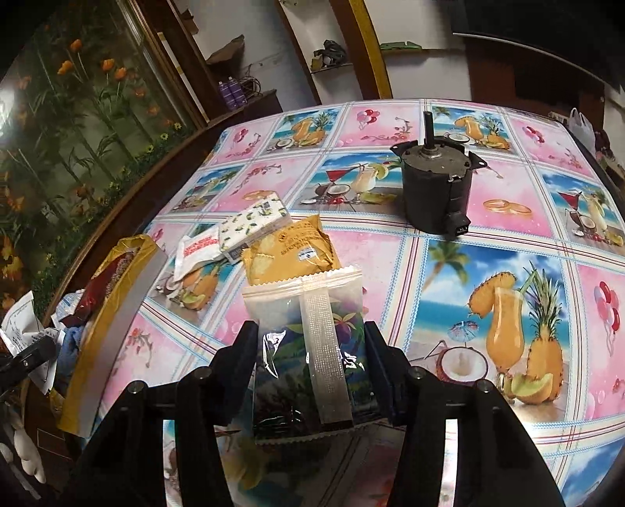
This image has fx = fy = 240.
Measure how far the yellow cracker packet at <291, 250> and the patterned fruit-and-drink cloth at <508, 254> are from each other. A rough figure will do. Write numbers in words.
seventeen centimetres
what is the distance from camera to the white red-lettered sachet at <197, 250> minus the distance to the lemon-print tissue pack at <254, 222>
A rough figure will do. Write numbers in words.
three centimetres
What's the as-the-crow-flies distance from the lemon-print tissue pack at <254, 222> to the black motor at <436, 195>? A rough figure will do. Write numbers in words.
sixteen centimetres
Which one is farther, camera-wise: pixel <286, 325> or the black motor at <436, 195>?
the black motor at <436, 195>
how far away is pixel <127, 224> from the camera in this shot
A rough figure will do. Write numbers in words.
eighty-six centimetres
Tell me how far into the scene the patterned fruit-and-drink cloth at <508, 254> sits, measured from the camera. A rough figure will do. Write numbers in words.
fourteen centimetres
